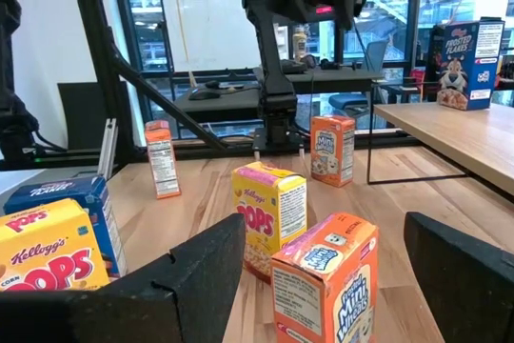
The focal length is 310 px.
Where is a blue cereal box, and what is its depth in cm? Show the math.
Pixel: (471, 38)
Edges: (437, 58), (496, 67)
Apparent size = √((496 − 437)² + (67 − 58)²) = 60 px
True size ≈ 8.8 cm
Depth = focal length × true size ÷ apparent size = 310 × 8.8 ÷ 60 = 45.5 cm
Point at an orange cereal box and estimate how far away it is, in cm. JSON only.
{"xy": [47, 258], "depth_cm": 24.0}
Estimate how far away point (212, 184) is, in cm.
60.2
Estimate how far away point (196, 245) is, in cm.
8.0
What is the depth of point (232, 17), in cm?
322.6
